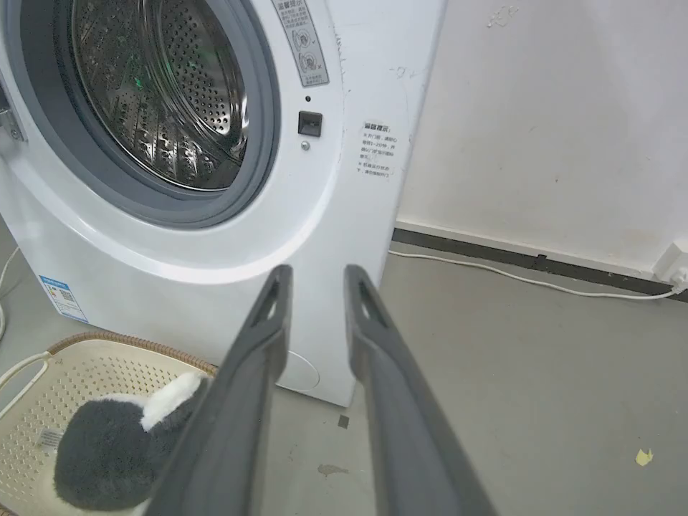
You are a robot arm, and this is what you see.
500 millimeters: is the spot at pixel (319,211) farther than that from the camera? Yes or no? no
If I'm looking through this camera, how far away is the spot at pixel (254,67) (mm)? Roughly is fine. 306 millimeters
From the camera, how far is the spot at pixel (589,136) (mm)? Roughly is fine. 754 millimeters
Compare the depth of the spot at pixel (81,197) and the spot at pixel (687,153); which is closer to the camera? the spot at pixel (81,197)
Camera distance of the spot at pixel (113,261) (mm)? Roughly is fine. 498 millimeters
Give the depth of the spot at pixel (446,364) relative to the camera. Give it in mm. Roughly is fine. 715 millimeters
